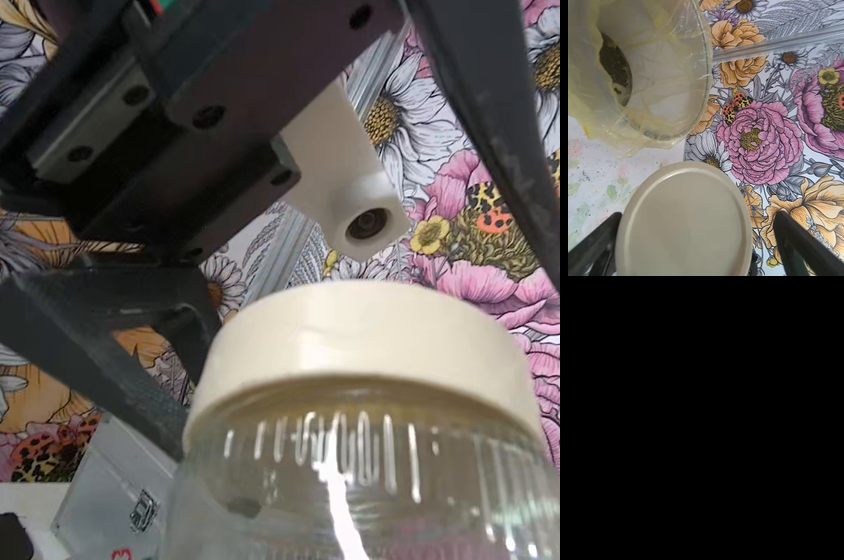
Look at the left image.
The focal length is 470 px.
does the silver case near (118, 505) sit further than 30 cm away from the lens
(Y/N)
Y.
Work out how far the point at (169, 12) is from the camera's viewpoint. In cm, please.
About 10.4 cm.
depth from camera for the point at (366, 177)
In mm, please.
About 204 mm.
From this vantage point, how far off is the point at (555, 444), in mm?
About 459 mm.
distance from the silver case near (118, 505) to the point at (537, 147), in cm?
About 59.7 cm.
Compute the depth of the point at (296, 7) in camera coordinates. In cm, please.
About 9.9 cm.
